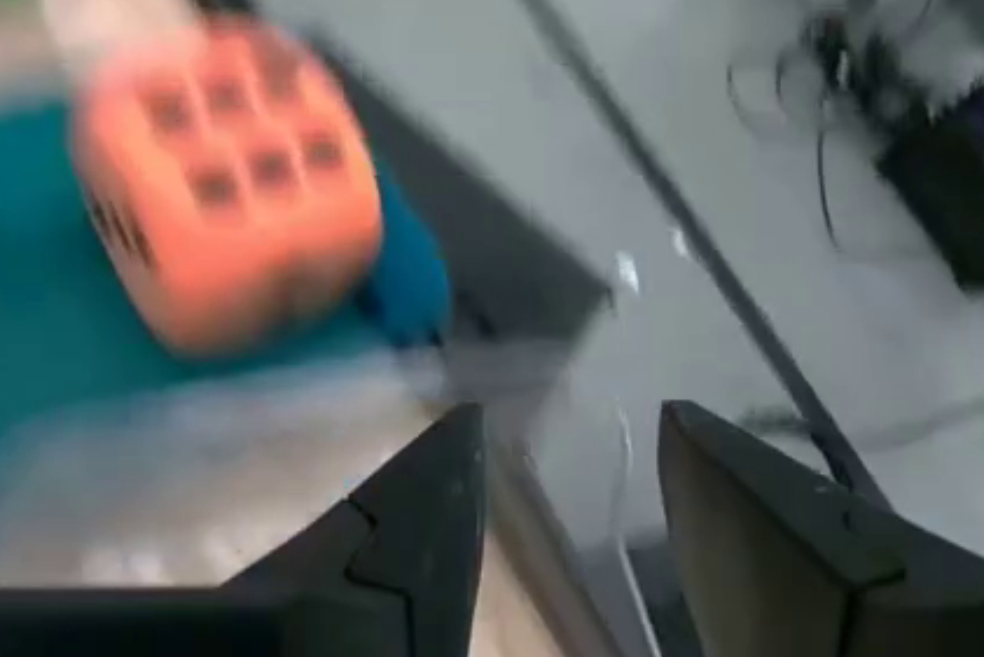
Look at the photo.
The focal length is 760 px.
tool tip to the orange die seen at (225, 183) along axis = 13 cm
lateral move to align with the orange die seen at (225, 183) = 9 cm left
